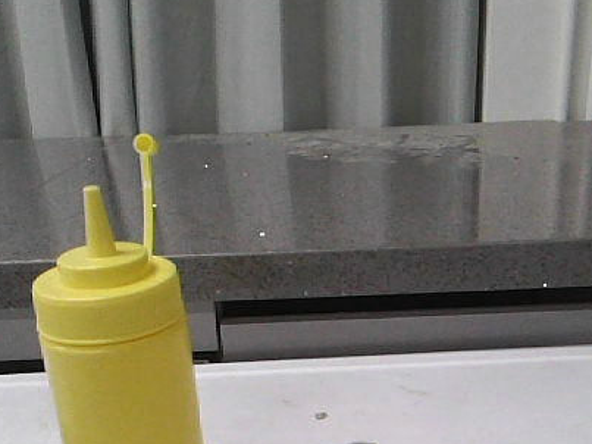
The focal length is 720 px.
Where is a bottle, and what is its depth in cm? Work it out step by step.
Position in the image: (110, 308)
Edge pixels: (57, 409), (194, 383)
Span in the image = sqrt((194 - 57)**2 + (409 - 383)**2) = 139 px
Physical span ~ 5.9 cm
Distance from the camera = focal length * physical span / span in the image = 720 * 5.9 / 139 = 30.6 cm
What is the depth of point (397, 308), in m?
0.60
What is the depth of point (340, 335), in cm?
60.6
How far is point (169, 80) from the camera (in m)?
1.12
